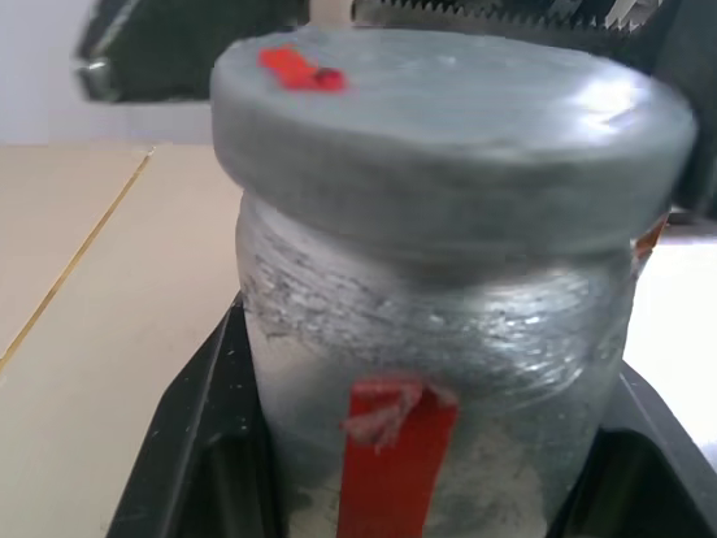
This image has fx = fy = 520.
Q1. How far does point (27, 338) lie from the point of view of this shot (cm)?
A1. Roughly 33.3 cm.

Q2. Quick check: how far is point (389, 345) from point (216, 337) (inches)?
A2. Roughly 1.2 in in a straight line.

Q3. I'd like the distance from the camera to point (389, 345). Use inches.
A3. Roughly 2.1 in.

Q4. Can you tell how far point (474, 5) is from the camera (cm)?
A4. Estimated at 9.5 cm.

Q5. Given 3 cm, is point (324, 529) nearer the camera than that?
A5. No.

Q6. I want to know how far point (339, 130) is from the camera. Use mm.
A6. It's about 52 mm away.

